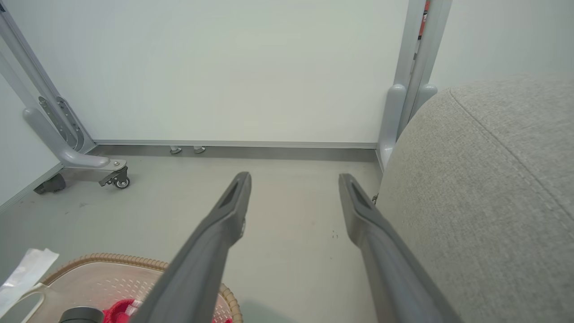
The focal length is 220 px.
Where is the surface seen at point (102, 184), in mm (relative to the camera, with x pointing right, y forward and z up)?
(-513, 599, -62)

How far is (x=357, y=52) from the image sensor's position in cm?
47.0

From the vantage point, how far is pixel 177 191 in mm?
621

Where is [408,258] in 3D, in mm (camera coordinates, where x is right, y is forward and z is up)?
(37, 66, -29)

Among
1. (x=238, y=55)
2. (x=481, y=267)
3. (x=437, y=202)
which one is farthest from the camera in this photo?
(x=238, y=55)

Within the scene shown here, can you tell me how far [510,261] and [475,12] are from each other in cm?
50.1

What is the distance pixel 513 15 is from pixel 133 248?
0.915 metres

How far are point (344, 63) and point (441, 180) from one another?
1.256 feet

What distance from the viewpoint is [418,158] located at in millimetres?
229

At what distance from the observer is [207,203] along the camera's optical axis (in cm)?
57.5

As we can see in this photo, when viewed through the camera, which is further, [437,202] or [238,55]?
[238,55]

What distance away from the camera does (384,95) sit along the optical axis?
0.518m

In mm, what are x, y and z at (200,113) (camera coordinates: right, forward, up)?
(-242, 618, 137)

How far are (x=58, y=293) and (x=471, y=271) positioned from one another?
1.546ft

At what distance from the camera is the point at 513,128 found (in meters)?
0.157

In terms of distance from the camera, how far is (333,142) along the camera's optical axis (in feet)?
2.021

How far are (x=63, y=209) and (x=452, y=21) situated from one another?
3.491ft

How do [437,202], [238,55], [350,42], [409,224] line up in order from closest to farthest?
[437,202] → [409,224] → [350,42] → [238,55]

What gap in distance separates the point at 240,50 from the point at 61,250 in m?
0.634

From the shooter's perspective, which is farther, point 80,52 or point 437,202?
point 80,52

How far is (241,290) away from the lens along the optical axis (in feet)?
1.311

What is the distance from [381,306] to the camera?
0.204ft

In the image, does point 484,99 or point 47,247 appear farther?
point 47,247
